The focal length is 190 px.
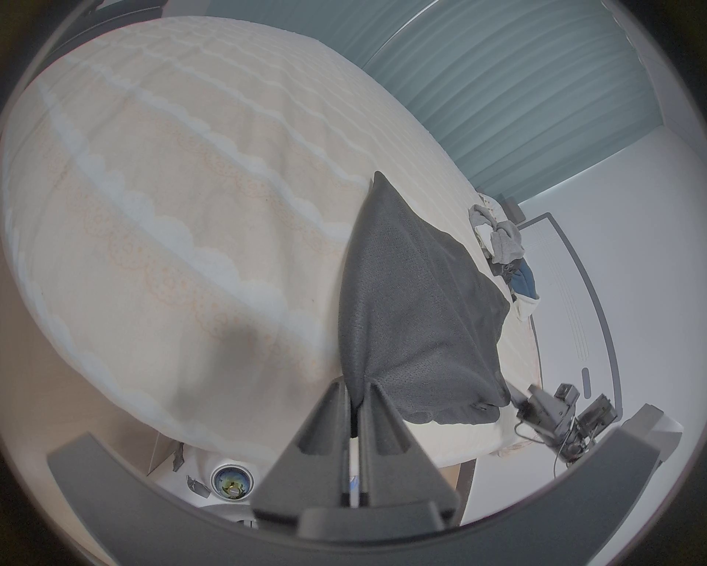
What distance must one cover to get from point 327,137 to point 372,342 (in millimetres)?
221

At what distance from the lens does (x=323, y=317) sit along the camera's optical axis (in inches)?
4.32

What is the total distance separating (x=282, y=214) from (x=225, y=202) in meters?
0.036

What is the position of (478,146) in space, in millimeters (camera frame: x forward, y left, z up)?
(1101, -974, 1054)

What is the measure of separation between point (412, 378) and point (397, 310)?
0.048m

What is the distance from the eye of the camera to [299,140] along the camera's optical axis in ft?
0.513

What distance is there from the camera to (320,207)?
0.140 metres

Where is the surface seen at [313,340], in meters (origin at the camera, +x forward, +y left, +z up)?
(0.102, 0.021, -0.031)

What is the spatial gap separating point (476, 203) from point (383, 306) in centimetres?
102.8

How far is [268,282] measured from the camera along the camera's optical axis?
3.78 inches

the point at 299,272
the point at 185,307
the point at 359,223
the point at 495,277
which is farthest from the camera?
the point at 495,277

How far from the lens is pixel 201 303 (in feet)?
0.238

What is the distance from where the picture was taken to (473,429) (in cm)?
17.8

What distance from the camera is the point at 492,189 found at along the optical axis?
1376 millimetres

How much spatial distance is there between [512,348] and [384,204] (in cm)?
54.6

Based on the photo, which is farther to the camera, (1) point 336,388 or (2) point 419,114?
(2) point 419,114

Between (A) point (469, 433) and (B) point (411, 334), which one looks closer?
(B) point (411, 334)

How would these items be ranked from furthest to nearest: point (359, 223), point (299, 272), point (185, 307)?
point (359, 223) → point (299, 272) → point (185, 307)

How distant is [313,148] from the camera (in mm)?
164

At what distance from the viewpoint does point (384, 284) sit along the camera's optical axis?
125 millimetres

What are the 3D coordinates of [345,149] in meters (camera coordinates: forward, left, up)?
(0.199, 0.008, 0.159)

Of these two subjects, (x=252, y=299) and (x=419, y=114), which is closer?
(x=252, y=299)

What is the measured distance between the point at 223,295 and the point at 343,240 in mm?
91
